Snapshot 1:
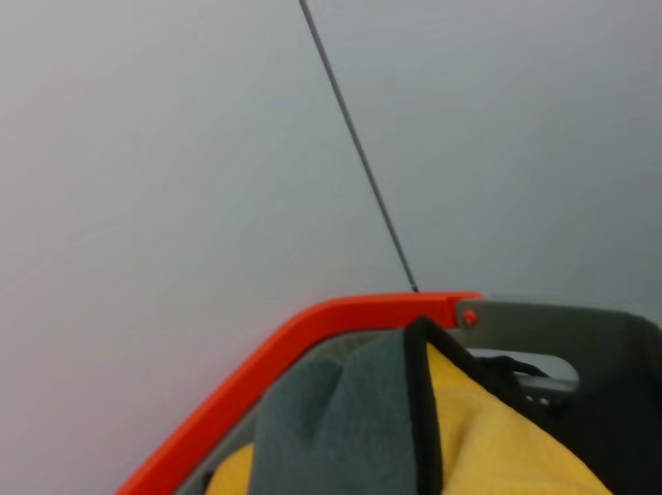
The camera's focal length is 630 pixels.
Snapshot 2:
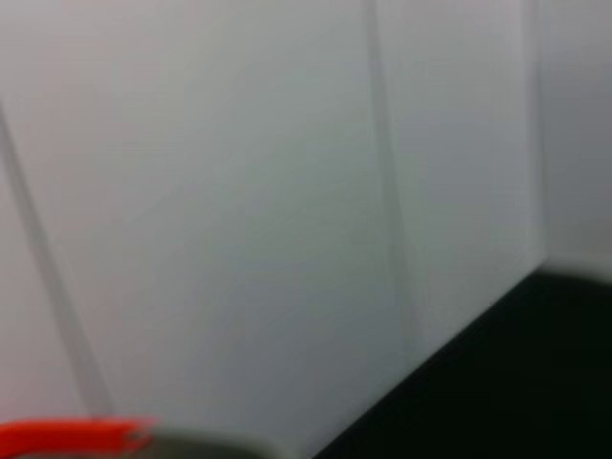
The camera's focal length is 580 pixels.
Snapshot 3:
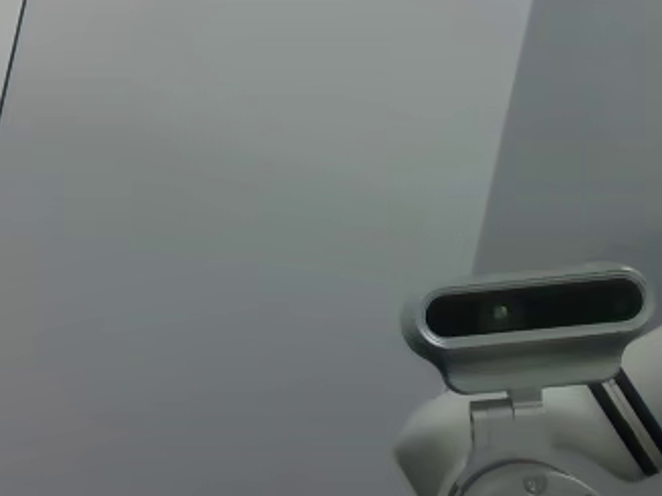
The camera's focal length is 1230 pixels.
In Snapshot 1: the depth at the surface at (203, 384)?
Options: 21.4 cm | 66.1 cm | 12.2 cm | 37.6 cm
37.6 cm

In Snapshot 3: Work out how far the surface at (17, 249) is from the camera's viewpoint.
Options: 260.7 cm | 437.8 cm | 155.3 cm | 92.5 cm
92.5 cm

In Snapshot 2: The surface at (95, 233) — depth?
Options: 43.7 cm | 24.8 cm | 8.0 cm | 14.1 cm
43.7 cm

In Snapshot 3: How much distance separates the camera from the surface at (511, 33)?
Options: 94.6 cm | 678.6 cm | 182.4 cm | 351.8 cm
94.6 cm

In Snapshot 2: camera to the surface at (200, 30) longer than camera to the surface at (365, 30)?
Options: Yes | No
No

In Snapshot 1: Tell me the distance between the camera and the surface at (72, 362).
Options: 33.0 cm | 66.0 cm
33.0 cm

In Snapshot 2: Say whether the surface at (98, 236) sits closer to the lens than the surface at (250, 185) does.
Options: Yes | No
Yes

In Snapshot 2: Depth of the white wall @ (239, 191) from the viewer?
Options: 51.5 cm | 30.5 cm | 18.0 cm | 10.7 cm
51.5 cm

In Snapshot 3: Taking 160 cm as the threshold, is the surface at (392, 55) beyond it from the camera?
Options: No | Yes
No

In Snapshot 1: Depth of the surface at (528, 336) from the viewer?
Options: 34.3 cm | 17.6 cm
34.3 cm

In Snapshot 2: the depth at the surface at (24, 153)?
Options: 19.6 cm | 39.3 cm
39.3 cm

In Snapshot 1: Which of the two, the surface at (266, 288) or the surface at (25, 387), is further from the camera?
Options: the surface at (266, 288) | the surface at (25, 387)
the surface at (266, 288)

